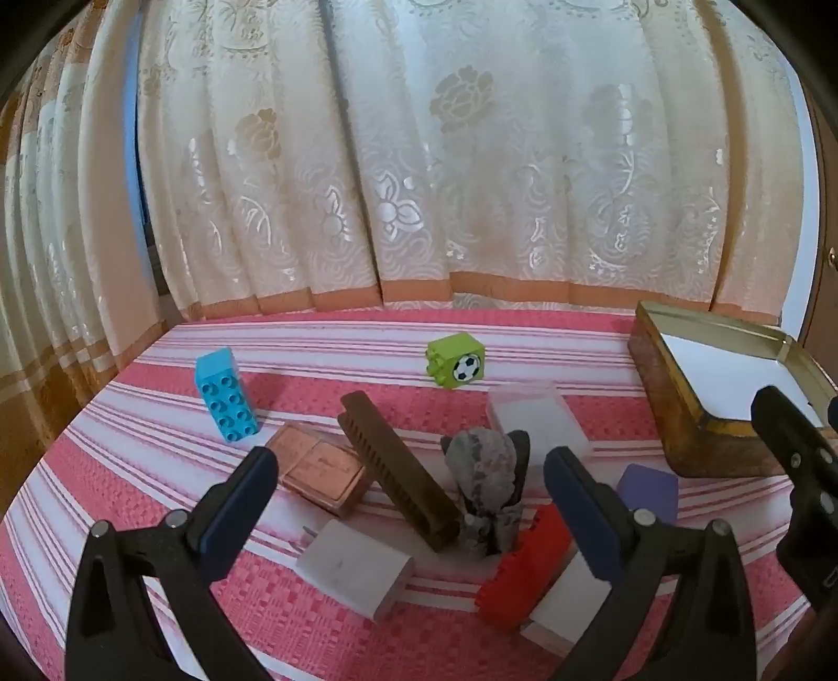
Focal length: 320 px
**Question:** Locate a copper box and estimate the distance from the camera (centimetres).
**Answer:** (325, 469), 18 centimetres

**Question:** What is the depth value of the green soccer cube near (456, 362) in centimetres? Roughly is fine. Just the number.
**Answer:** 26

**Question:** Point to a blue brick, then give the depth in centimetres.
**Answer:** (227, 394), 21 centimetres

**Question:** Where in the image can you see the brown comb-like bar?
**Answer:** (398, 477)

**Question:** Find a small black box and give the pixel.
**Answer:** Not in view

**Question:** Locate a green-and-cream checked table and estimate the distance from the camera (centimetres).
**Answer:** Green-and-cream checked table not visible

